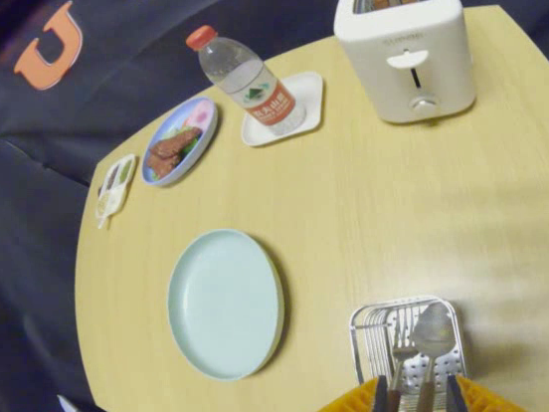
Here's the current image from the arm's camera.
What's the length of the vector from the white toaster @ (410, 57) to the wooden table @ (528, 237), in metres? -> 0.234 m.
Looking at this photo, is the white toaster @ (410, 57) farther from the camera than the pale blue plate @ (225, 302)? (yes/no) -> No.
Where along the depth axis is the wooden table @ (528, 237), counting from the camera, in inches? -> 9.1 in.
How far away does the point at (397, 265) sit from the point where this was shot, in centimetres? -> 30.0 cm.
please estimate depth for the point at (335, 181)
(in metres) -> 0.390 m.
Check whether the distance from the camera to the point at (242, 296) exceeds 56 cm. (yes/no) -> No.
